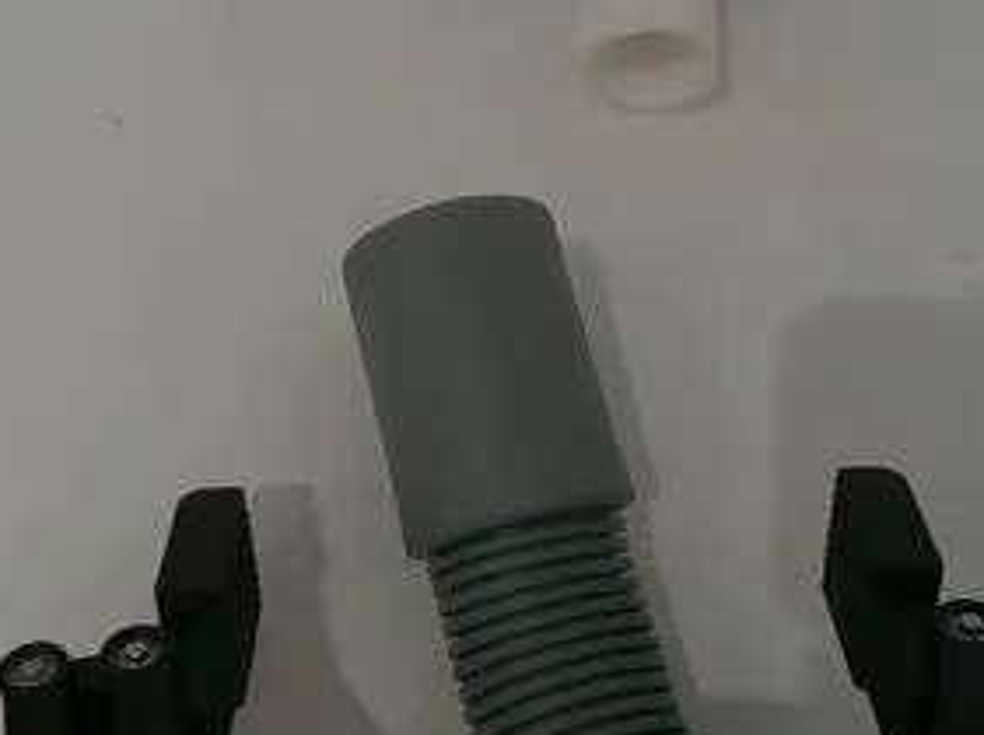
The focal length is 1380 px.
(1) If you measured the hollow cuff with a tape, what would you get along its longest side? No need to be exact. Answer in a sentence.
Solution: The estimated length of the hollow cuff is 4 cm.
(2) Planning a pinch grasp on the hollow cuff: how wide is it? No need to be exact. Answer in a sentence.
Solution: The width across the hollow cuff works out to 3 cm.
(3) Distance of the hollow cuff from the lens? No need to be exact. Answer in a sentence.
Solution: The hollow cuff sits 16 cm from the camera.
